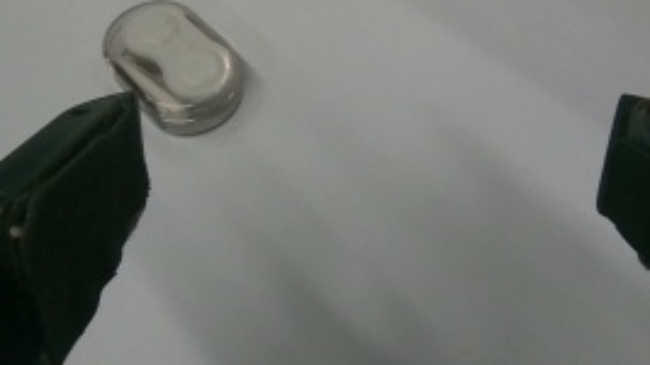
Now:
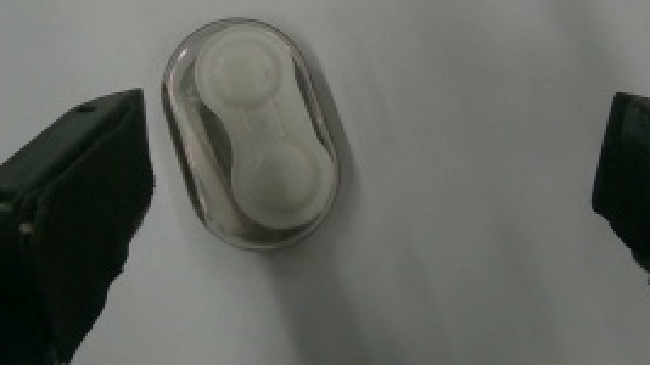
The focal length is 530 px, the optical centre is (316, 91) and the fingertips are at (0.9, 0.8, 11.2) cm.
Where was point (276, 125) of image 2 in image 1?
[181, 46]
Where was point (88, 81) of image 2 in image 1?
[68, 91]
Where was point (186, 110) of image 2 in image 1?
[126, 62]
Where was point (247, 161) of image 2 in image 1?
[171, 70]
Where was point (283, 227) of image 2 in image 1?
[207, 93]
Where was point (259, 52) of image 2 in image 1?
[161, 14]
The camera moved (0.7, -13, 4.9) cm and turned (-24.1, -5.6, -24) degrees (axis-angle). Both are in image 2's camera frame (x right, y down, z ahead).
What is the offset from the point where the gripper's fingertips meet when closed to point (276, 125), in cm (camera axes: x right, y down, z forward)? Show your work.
Match in image 1: (181, 46)
Lens distortion: small
Corrected for the turn = (181, 46) rotated by (24.1, 5.6, 24) degrees = (302, -243)
Shift in y = -243 - 125 = -368 px
Pixels from centre = -243 - 91 = -334 px
Depth = (focal length · move down - pixels from centre · move ahead) / shift = (530 · (-13) - (-334) · 4.9) / (-368) = (-6890 - (-1636.6)) / (-368) = -5253.4 / (-368) = 14.3 cm
Right of the camera = (x - centre x) · depth / focal length = (276 - 316) · 14.3 / 530 = -1.1 cm
Down from the camera = (y - centre y) · depth / focal length = (125 - 91) · 14.3 / 530 = 0.9 cm
Offset = (right, down, depth) - fingertips = (-1.1, 0.9, 14.3) - (0.9, 0.8, 11.2) = (-2.0, 0.1, 3.1) cm
Between the fingers? no
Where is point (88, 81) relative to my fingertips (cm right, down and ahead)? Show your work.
Match in image 1: (68, 91)
Lens distortion: small
Corrected for the turn = (68, 91) rotated by (24.1, 5.6, 24) degrees = (172, -240)
Shift in y = -240 - 81 = -321 px
Pixels from centre = -240 - 91 = -331 px
Depth = (focal length · move down - pixels from centre · move ahead) / shift = (530 · (-13) - (-331) · 4.9) / (-321) = (-6890 - (-1621.9)) / (-321) = -5268.1 / (-321) = 16.4 cm
Right of the camera = (x - centre x) · depth / focal length = (88 - 316) · 16.4 / 530 = -7.1 cm
Down from the camera = (y - centre y) · depth / focal length = (81 - 91) · 16.4 / 530 = -0.3 cm
Offset = (right, down, depth) - fingertips = (-7.1, -0.3, 16.4) - (0.9, 0.8, 11.2) = (-8.0, -1.1, 5.2) cm
Between the fingers? no
